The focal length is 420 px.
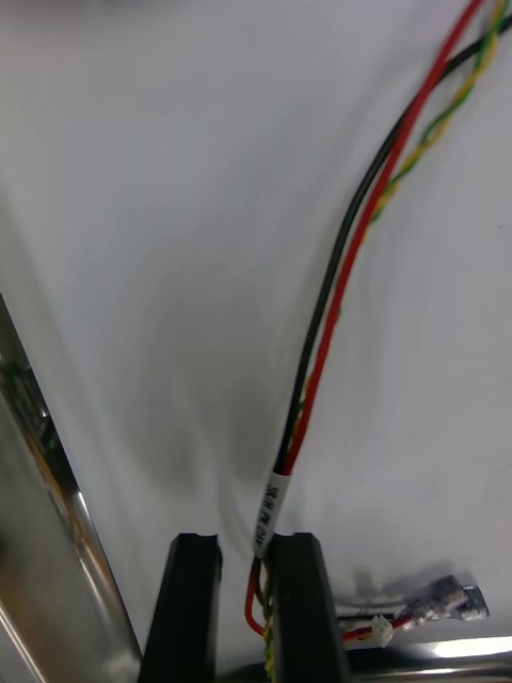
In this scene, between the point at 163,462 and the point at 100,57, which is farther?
the point at 163,462

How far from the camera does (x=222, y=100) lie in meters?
0.083

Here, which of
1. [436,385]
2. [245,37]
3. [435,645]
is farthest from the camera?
[435,645]

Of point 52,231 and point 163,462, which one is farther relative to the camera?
point 163,462

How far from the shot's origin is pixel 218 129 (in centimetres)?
8.5

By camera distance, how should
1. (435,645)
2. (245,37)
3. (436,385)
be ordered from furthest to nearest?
(435,645) > (436,385) > (245,37)

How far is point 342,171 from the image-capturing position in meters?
0.086

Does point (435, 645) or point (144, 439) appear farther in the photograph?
point (435, 645)

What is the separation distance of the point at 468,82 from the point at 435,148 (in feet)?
0.041

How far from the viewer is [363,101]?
0.082 metres

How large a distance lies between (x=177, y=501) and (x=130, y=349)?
0.153 feet

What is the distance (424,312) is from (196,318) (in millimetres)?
52

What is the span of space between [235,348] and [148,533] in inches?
2.52

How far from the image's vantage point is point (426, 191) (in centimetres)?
8.7

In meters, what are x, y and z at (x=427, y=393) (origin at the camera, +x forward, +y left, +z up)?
(0.103, -0.044, -0.013)

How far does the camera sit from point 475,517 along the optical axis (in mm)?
116

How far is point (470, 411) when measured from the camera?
105 millimetres

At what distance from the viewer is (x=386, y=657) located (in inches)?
5.33

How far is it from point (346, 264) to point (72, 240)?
6.1 centimetres

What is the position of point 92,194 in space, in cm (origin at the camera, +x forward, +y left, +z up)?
(9.0, 3.3, 3.2)

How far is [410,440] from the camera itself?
0.108 m

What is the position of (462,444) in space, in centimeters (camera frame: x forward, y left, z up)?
(10.8, -5.6, -2.7)

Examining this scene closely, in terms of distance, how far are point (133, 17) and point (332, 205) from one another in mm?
52
